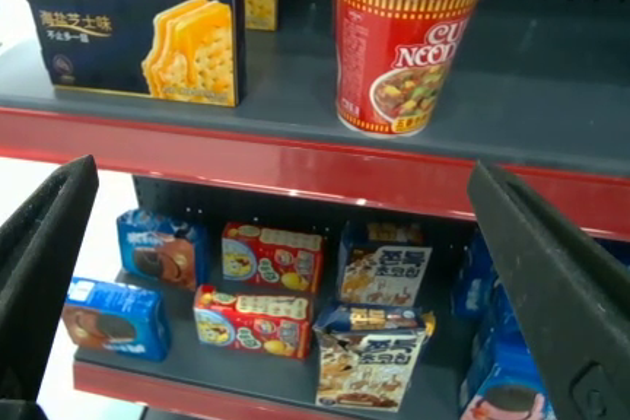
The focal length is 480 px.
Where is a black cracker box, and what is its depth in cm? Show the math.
Location: (136, 6)
Endpoints: (33, 17), (243, 29)
Span in pixels = √((243 − 33)² + (29 − 17)²) = 210 px
Real span ≈ 14.1 cm
Depth = focal length × real span ÷ span in pixels = 480 × 14.1 ÷ 210 = 32.2 cm
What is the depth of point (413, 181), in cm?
28.6
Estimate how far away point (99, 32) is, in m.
0.316
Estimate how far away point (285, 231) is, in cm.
69.4
